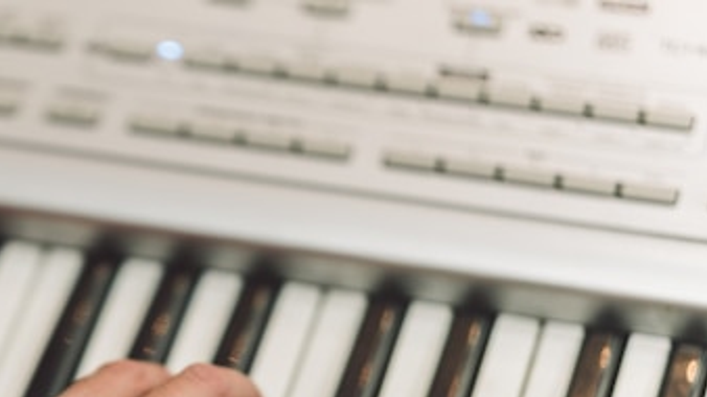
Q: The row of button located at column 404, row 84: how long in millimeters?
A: 227 mm
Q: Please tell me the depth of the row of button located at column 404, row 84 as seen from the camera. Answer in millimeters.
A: 1021 mm
